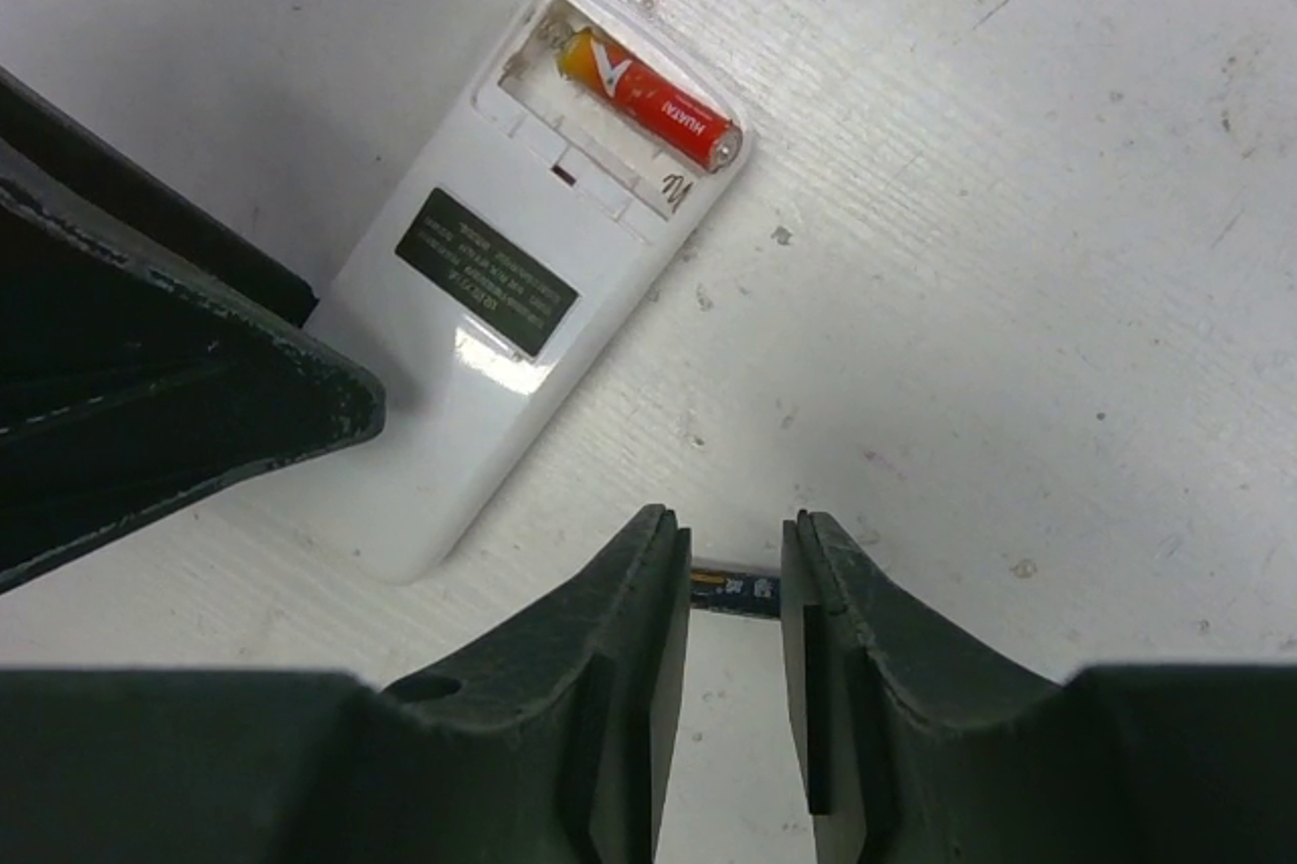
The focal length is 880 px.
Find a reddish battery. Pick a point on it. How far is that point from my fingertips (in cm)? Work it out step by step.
Where the fingertips would meet: at (732, 523), depth ≈ 14.9 cm
Reddish battery: at (597, 63), depth ≈ 17.6 cm
Ahead = object depth − fingertip depth = 17.6 − 14.9 = 2.7 cm
Right of the fingertips ≈ -2.8 cm
Down from the fingertips ≈ -8.9 cm
Total distance = √(ahead² + right² + down²) = √(2.7² + (-2.8)² + (-8.9)²) = 9.7 cm
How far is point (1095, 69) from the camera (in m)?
0.184
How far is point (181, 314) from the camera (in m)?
0.135
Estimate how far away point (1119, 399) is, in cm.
19.6
